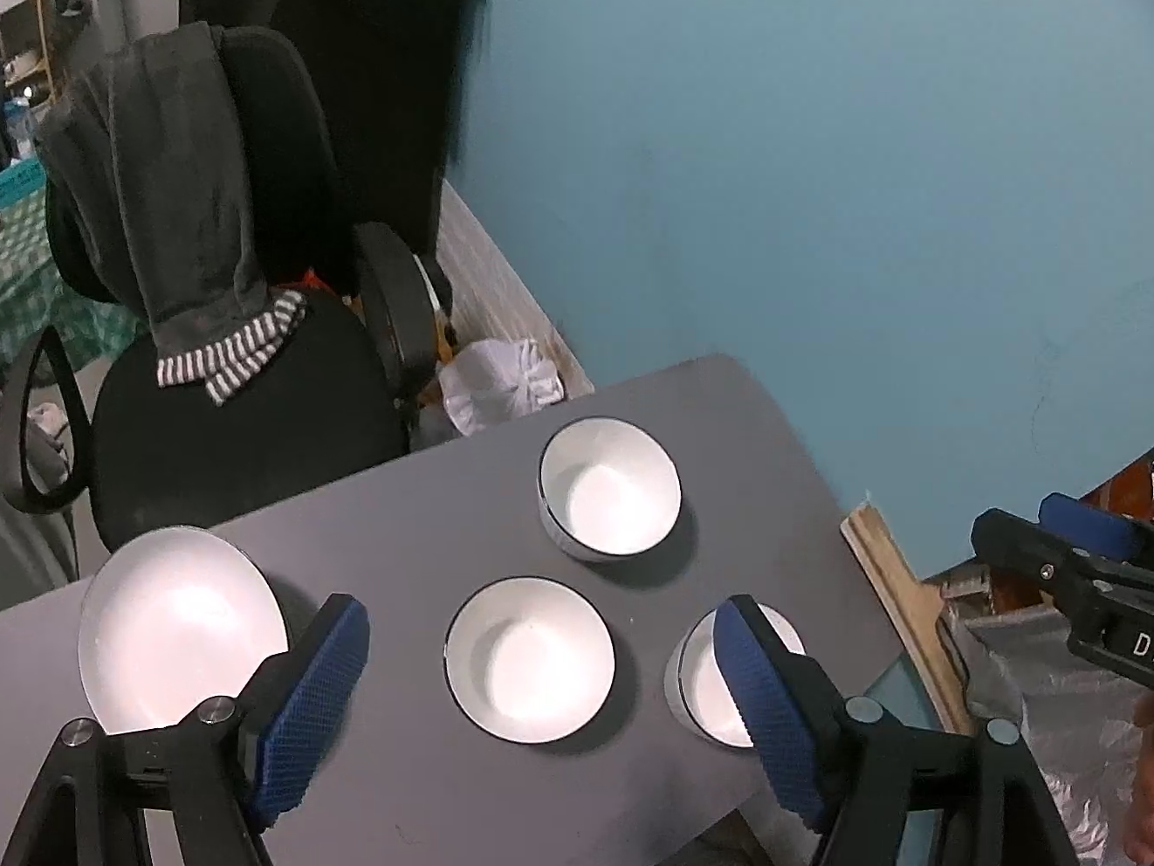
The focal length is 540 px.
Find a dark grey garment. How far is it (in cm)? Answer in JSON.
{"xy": [194, 191], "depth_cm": 55.3}
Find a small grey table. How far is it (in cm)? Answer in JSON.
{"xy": [403, 828], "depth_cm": 29.6}
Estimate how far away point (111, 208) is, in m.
0.49
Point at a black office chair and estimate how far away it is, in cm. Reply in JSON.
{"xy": [237, 409], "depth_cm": 65.4}
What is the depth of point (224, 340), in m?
0.67
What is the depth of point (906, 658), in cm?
44.6
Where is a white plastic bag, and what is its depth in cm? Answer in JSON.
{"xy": [499, 388], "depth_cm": 88.3}
